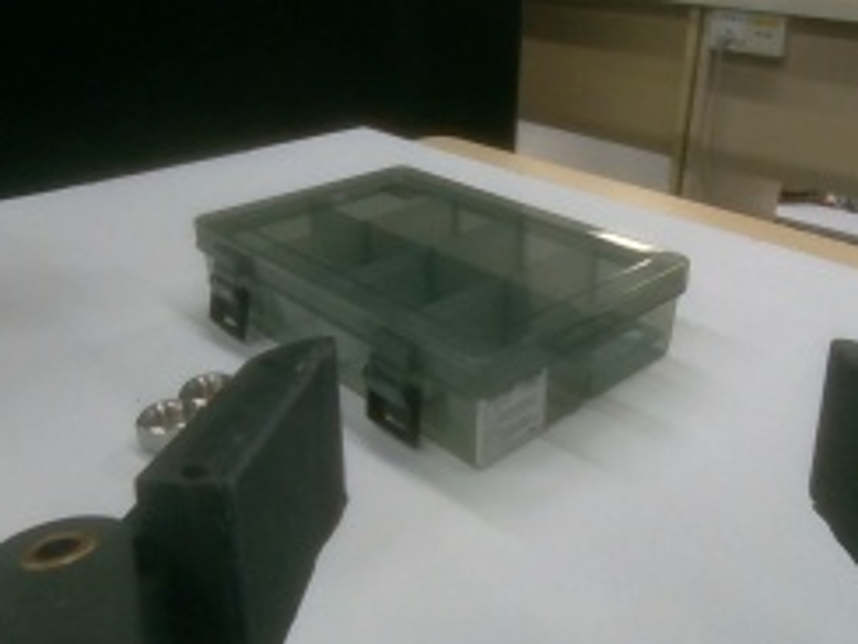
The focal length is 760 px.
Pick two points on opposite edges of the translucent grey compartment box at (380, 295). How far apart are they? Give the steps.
Real size ≈ 20.7 cm
Edge pixels: (199, 237), (625, 375)
Size in the image = sqrt((625 - 199)^2 + (375 - 237)^2) = 448 px
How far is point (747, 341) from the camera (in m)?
0.366
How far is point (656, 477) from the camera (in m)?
0.274
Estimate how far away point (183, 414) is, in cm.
27.9
